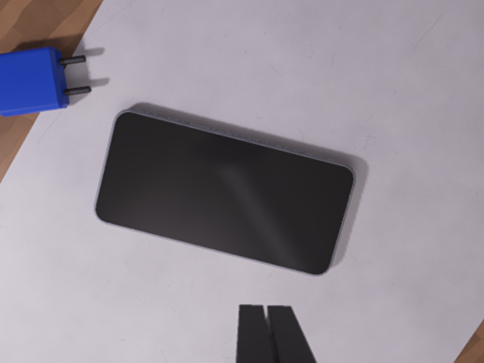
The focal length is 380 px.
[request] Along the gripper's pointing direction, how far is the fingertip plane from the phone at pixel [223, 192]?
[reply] Roughly 15.3 centimeters.
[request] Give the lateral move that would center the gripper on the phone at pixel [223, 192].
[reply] Left 1.0 centimeters.
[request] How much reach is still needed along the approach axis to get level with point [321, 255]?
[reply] Roughly 15.4 centimeters.
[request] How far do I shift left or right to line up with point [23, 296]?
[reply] Left 14.4 centimeters.
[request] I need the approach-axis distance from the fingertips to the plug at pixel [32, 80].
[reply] Roughly 14.6 centimeters.
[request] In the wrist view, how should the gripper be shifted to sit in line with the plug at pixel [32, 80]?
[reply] Left 12.5 centimeters; up 6.8 centimeters.
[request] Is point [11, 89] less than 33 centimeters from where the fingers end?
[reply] Yes.
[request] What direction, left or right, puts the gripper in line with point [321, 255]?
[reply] Right.
